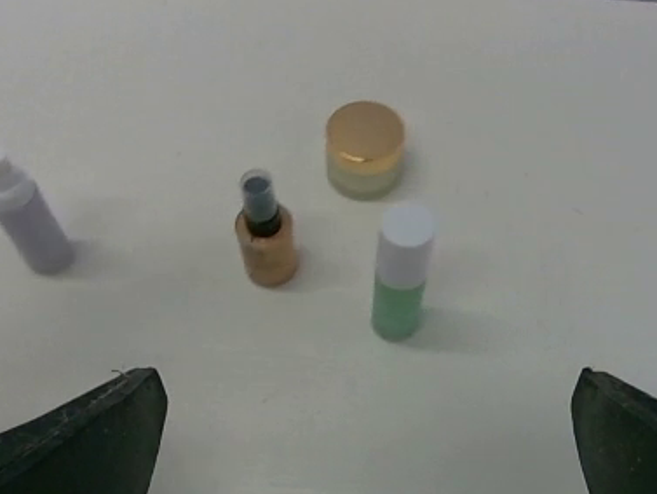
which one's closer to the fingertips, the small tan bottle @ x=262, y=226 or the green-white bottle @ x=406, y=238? green-white bottle
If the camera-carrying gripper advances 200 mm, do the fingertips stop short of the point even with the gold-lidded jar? Yes
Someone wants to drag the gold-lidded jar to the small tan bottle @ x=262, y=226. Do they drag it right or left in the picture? left
